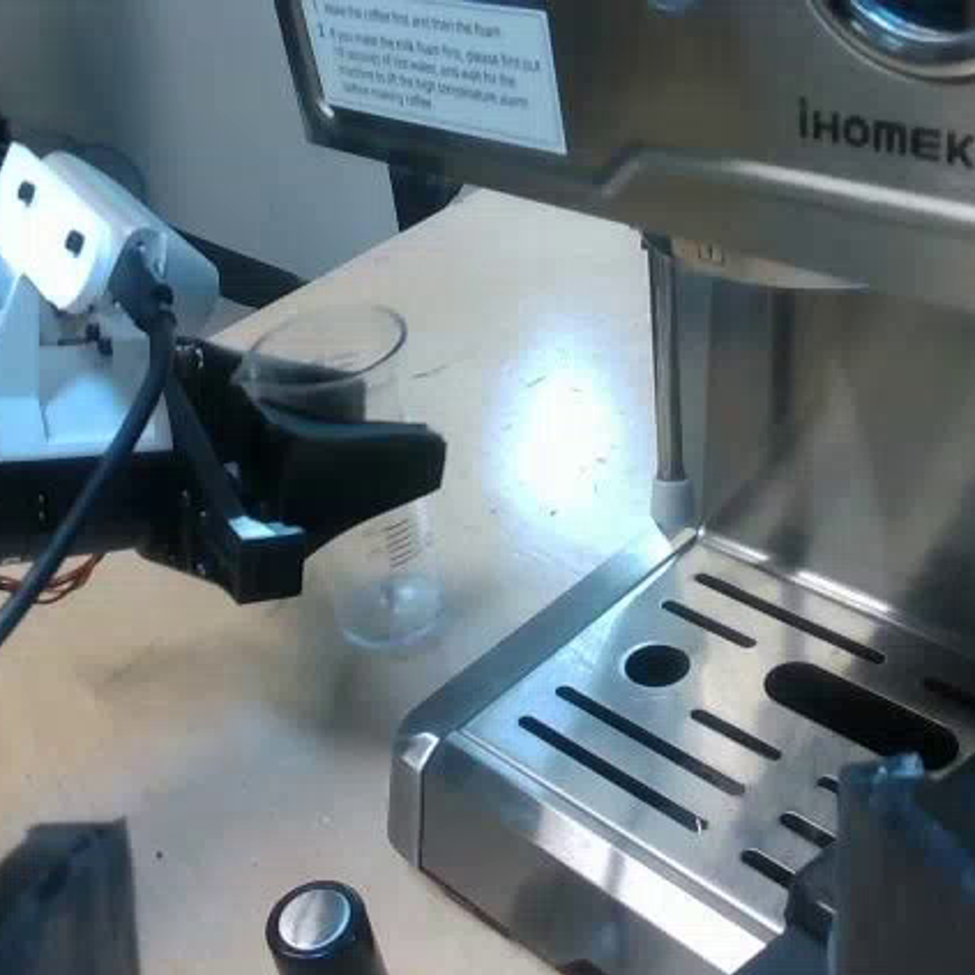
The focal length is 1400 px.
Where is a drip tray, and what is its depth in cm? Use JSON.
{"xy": [625, 807], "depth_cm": 36.9}
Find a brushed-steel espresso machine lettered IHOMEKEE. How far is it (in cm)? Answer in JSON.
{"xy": [902, 206], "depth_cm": 20.7}
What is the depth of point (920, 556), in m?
0.39
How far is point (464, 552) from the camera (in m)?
0.56
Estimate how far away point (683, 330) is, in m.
0.39
